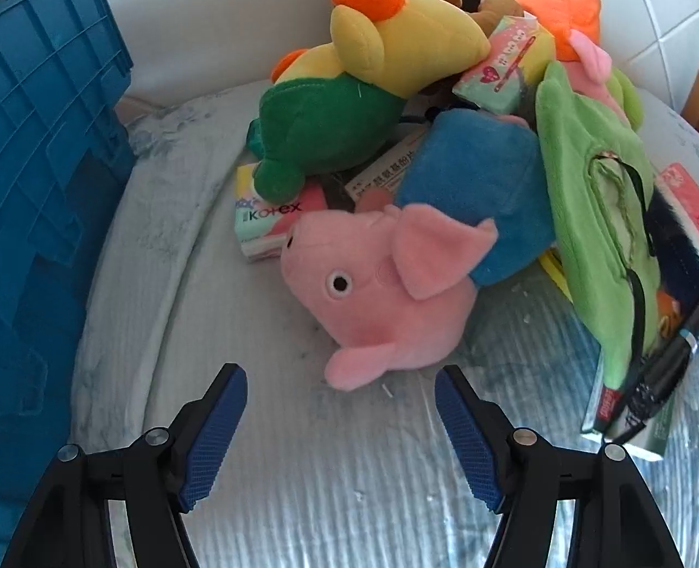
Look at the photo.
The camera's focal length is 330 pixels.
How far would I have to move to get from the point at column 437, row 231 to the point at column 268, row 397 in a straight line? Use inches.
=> Measured point to point, the point at column 437, row 231 and the point at column 268, row 397 are 6.2 in apart.
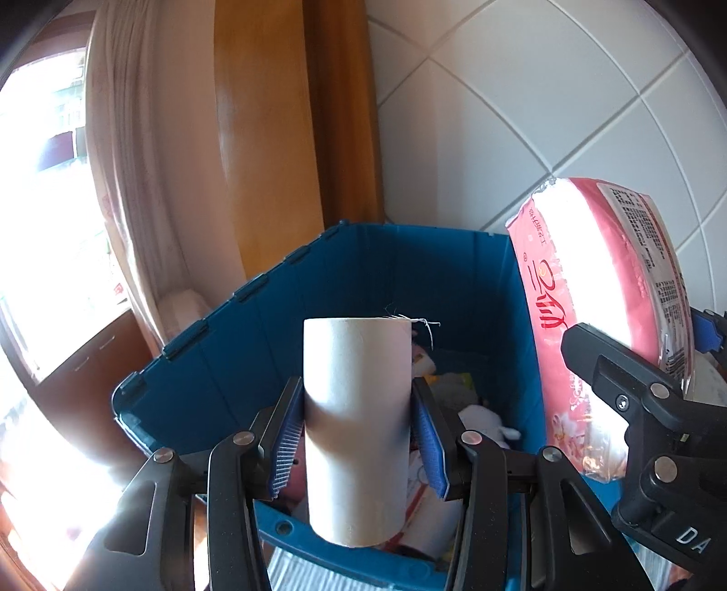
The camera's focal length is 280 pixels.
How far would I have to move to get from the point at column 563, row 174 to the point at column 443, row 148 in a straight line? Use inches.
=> Measured point to point, the point at column 563, row 174 and the point at column 443, row 148 are 12.5 in apart.
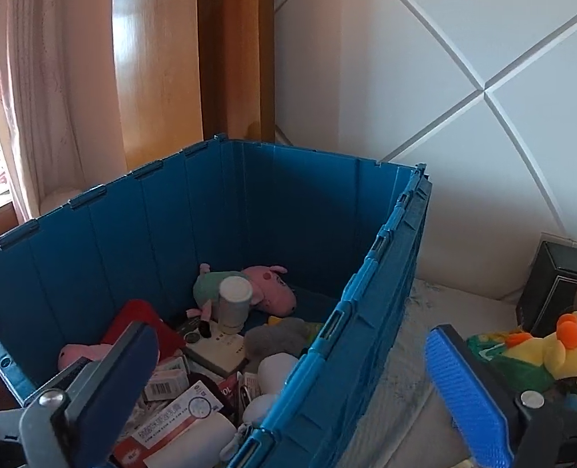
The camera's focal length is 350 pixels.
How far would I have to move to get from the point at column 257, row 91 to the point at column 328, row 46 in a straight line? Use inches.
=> Measured point to point, the point at column 257, row 91 and the point at column 328, row 46 are 7.2 in apart.
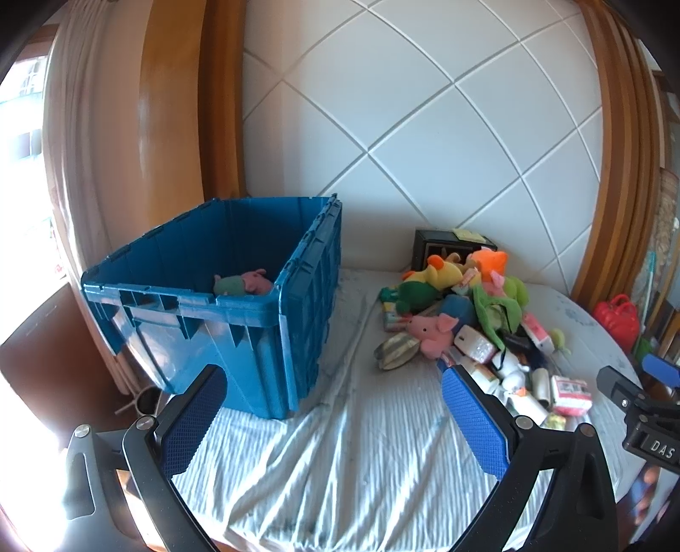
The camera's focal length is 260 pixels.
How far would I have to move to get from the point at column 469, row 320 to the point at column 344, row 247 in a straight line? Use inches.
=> Measured point to point, the point at column 469, row 320 and the point at column 344, row 247 are 22.5 in apart.
